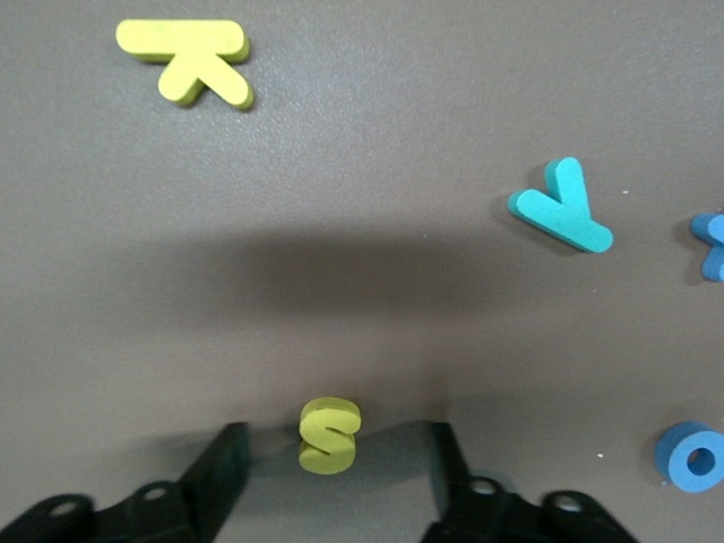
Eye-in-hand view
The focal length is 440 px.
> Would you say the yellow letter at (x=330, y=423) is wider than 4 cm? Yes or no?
No.
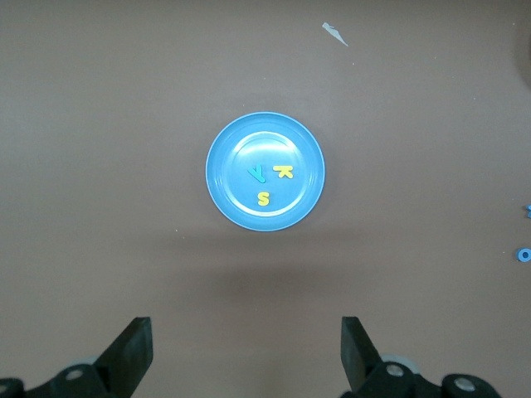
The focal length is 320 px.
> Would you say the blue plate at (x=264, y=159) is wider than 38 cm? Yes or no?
No.
